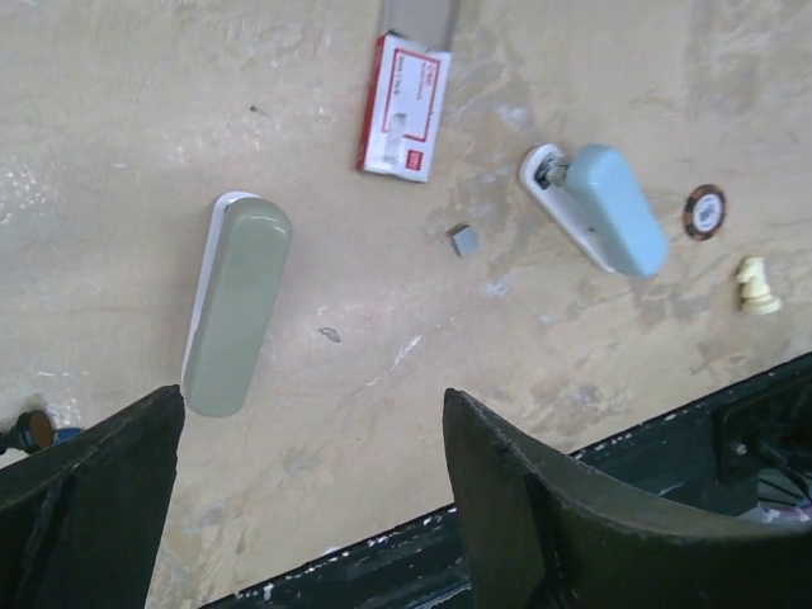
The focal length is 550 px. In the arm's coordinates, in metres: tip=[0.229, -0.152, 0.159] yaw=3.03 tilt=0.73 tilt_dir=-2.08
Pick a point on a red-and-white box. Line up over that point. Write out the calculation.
Red-and-white box: at (410, 72)
Going straight down, the gripper lands at: (246, 325)
Gap right in the picture ~ 0.092 m
Gap up in the picture ~ 0.121 m
Picture right, in the arm's axes = (cos(yaw), sin(yaw)) = (cos(3.03), sin(3.03)) = (-0.994, 0.111)
Picture up, in the arm's axes = (-sin(yaw), cos(yaw)) = (-0.111, -0.994)
Move = gap right * picture right + gap up * picture up = 0.092 * (-0.994, 0.111) + 0.121 * (-0.111, -0.994) = (-0.105, -0.110) m
Goal = tip + move = (0.229, -0.152) + (-0.105, -0.110) = (0.124, -0.262) m
Length of the move = sqrt((-0.105)**2 + (-0.110)**2) = 0.152 m
Already lined up (within 0.02 m)? 0.152 >= 0.02, so no
